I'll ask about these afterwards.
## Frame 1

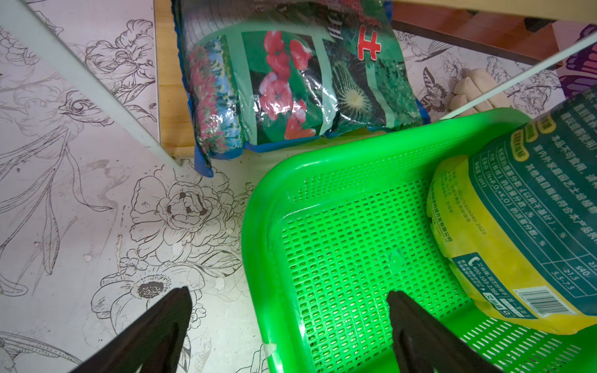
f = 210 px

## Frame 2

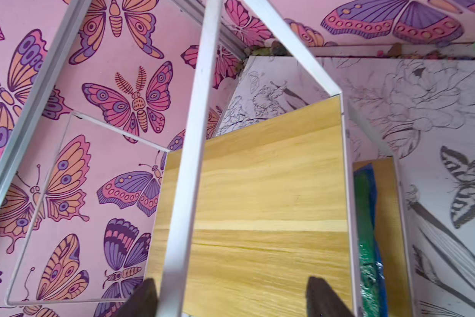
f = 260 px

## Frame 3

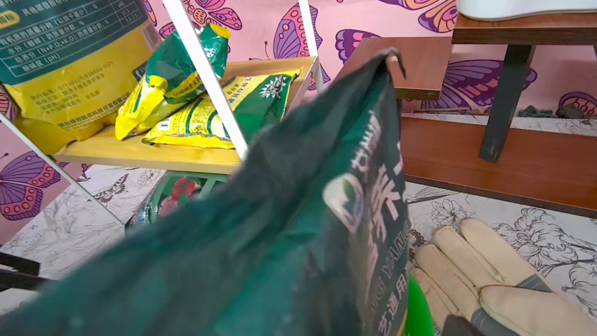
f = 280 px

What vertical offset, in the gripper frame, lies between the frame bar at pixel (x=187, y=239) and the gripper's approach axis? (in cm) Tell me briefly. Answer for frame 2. Should be 1.7 cm up.
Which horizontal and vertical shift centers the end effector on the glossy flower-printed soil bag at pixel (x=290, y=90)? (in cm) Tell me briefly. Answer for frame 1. Move the gripper 0.2 cm to the right and 7.4 cm up.
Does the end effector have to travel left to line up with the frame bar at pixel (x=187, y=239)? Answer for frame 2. yes
